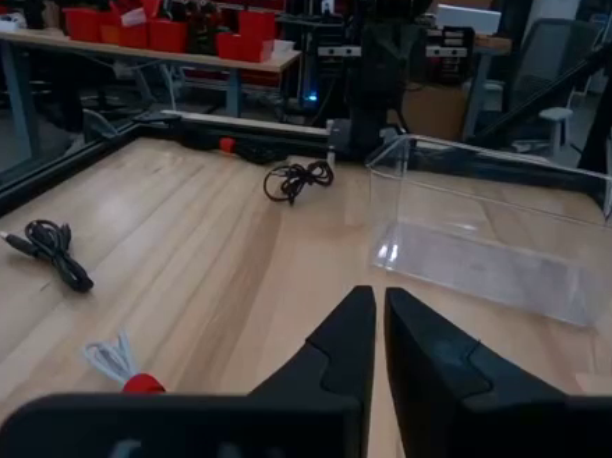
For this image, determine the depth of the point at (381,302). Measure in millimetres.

Around 388 millimetres.

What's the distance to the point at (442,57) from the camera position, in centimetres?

51.6 centimetres from the camera.

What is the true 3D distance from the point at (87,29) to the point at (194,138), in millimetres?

1793 millimetres

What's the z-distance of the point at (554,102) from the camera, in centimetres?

66.0 centimetres from the camera.

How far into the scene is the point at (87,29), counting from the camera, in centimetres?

Looks like 214.0 centimetres.

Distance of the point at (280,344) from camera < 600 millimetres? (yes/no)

yes

